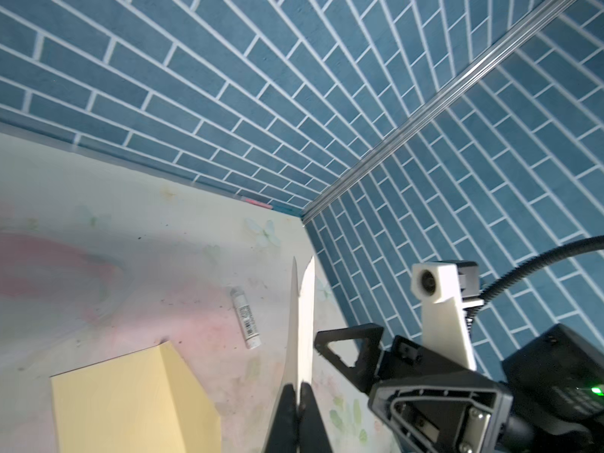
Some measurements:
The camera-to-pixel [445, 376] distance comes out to 0.165 m.
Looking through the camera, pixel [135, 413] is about 0.276 m away.
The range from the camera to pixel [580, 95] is 0.566 m.
